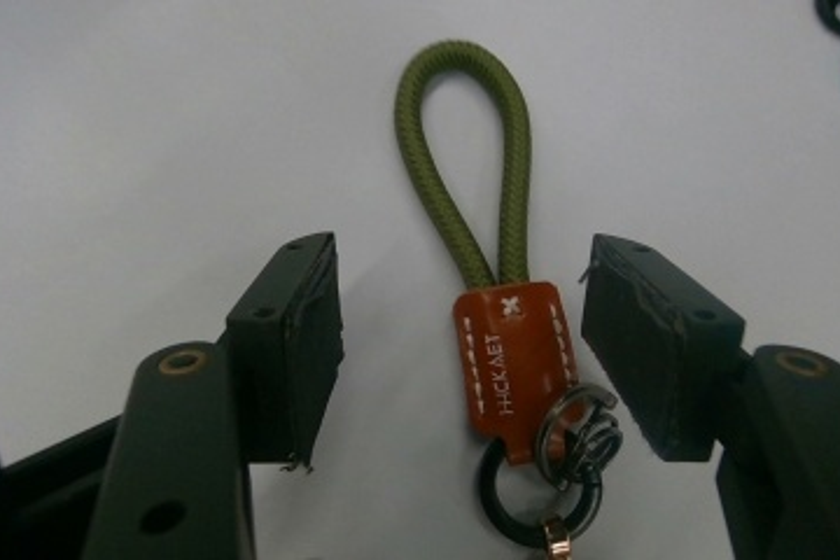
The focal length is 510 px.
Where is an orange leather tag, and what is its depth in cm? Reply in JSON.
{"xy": [516, 355], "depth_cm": 11.2}
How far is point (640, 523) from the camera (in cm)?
12.0
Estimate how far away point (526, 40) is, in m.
0.137
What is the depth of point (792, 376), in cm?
6.7
